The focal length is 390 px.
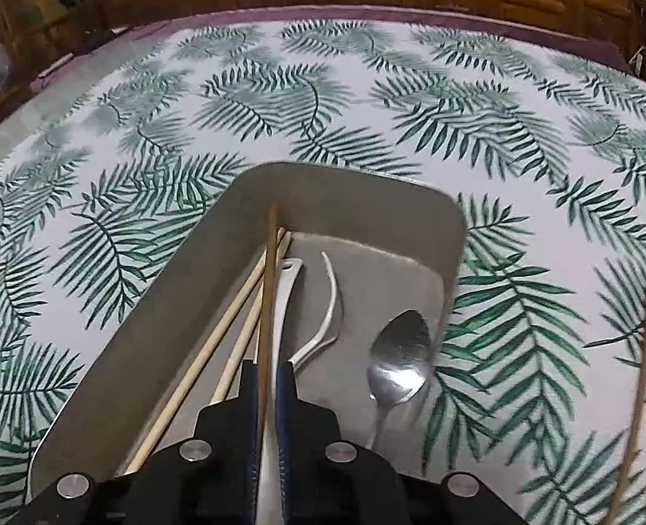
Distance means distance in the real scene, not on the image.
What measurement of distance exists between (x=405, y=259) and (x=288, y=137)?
168 millimetres

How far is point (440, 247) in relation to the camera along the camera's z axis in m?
0.202

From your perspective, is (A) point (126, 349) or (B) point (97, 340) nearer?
(A) point (126, 349)

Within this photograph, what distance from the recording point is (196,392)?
0.182 m

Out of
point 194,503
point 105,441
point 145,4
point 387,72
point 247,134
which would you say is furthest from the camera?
point 145,4

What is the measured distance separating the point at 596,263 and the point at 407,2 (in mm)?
1132

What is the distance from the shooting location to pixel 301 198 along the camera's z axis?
224 millimetres

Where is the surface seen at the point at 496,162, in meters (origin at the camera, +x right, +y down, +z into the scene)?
(0.138, -0.078, 0.280)

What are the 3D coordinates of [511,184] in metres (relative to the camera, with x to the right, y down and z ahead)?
(0.142, -0.058, 0.265)

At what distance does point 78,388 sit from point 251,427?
92 mm

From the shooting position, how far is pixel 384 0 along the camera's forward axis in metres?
1.030

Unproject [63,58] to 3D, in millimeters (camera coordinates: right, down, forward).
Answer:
(-1049, -890, 1221)

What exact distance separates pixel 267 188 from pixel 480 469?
0.599ft

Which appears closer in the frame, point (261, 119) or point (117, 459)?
point (117, 459)

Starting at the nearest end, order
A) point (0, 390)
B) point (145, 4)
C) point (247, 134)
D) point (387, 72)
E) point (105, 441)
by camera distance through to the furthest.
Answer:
point (105, 441) → point (0, 390) → point (247, 134) → point (387, 72) → point (145, 4)

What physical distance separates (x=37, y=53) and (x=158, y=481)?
1.912 metres

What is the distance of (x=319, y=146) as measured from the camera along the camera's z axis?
315 millimetres

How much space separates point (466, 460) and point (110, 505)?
0.147 meters

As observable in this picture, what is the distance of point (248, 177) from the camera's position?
0.209 metres

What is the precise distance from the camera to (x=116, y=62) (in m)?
0.624

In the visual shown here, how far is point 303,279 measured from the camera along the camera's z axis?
223mm

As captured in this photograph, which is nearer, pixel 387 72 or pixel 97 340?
pixel 97 340

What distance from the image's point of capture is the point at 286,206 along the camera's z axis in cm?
23.1
